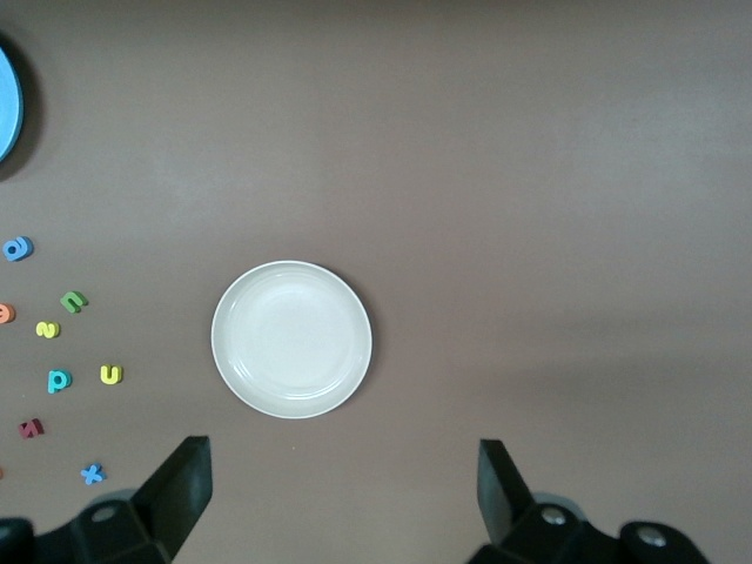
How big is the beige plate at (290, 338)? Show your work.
Real size ≈ 20.1 cm
Edge pixels: (210, 340), (373, 340)
Size in the image = 373 - 210 = 163 px
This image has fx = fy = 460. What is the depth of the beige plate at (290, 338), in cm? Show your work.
Depth = focal length · real size / size in the image = 460 · 20.1 / 163 = 56.7 cm
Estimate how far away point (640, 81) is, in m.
0.523
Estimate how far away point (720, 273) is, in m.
0.545
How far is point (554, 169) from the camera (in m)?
0.540
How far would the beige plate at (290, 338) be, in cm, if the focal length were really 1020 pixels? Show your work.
Depth = focal length · real size / size in the image = 1020 · 20.1 / 163 = 125.8 cm
